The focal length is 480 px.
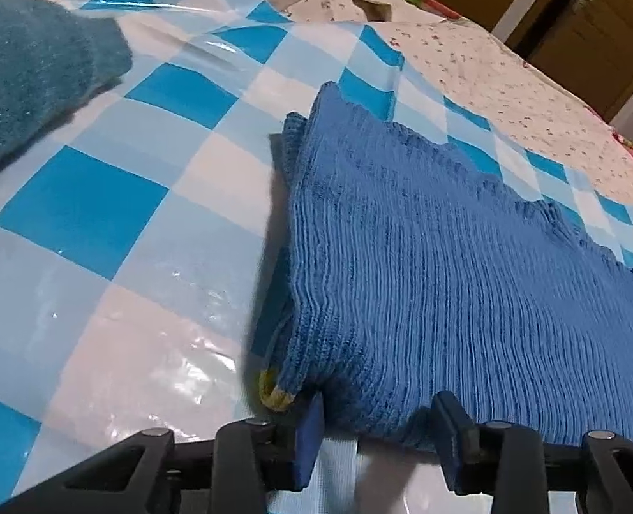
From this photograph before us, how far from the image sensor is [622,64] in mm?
2344

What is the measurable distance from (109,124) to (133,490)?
189 millimetres

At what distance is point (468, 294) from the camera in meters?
0.205

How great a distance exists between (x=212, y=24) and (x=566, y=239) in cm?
32.1

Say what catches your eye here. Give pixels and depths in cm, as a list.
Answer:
- blue-and-white checked plastic sheet [74, 256]: 15.5 cm
- small blue knitted garment [438, 282]: 20.2 cm

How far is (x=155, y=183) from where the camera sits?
19.7cm

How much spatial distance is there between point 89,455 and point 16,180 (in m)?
0.115

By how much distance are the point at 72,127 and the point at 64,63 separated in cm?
3.6

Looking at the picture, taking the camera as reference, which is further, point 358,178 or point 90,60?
point 358,178

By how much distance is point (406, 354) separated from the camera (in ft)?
0.527

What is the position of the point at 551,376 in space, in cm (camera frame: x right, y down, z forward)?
(10.4, 5.3, 18.9)

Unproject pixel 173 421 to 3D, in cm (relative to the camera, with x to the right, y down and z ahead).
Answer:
(-4.4, 4.9, 13.3)

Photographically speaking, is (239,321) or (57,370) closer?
(57,370)

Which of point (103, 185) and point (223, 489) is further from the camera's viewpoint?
point (103, 185)

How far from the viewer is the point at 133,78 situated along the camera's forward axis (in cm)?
24.5

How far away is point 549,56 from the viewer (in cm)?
236.6

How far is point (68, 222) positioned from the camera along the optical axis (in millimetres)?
163

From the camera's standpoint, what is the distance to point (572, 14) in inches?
84.54
